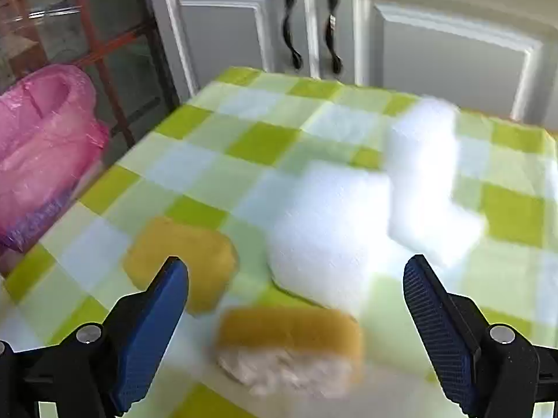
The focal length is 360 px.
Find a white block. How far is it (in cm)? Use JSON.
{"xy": [324, 243], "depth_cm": 16.8}
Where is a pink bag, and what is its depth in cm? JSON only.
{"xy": [8, 170], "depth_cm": 23.4}
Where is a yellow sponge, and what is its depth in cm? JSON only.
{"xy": [208, 254], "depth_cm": 20.6}
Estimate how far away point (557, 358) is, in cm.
6.2
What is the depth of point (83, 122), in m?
0.315
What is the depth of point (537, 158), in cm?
27.8
